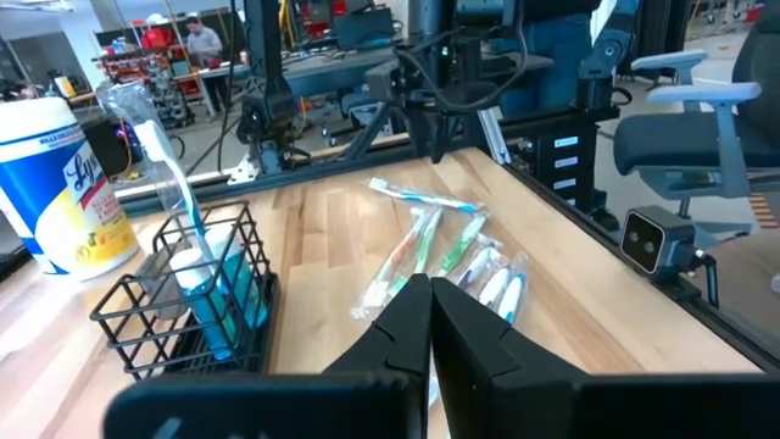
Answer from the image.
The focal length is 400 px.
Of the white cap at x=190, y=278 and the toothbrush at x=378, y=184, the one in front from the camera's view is the white cap.
